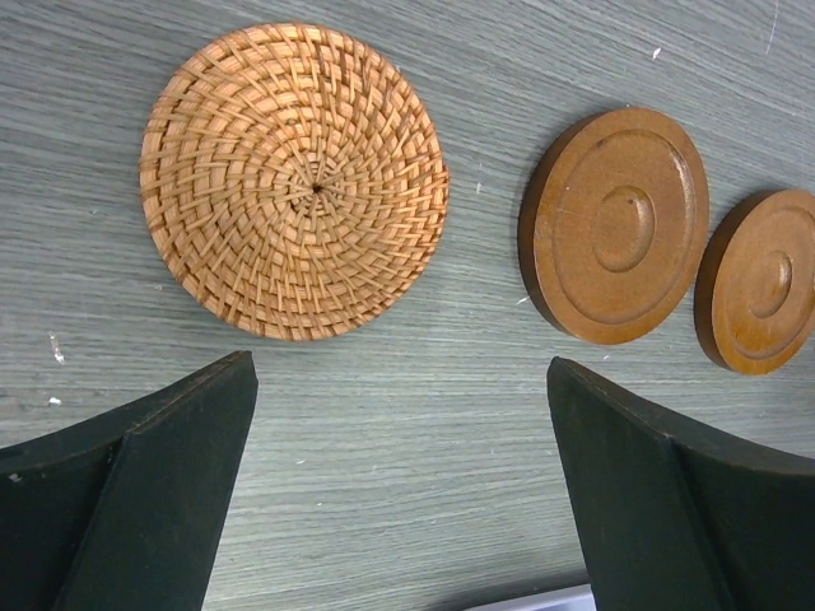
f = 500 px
What distance is the woven coaster @ (296,181) from the camera at? 17.0 cm
Tell me how far the end effector's fingertips are from the wooden coaster @ (613,223). 14.0 cm
Where does the woven coaster @ (296,181) sit laterally compared with the fingertips? 3.6 cm to the left
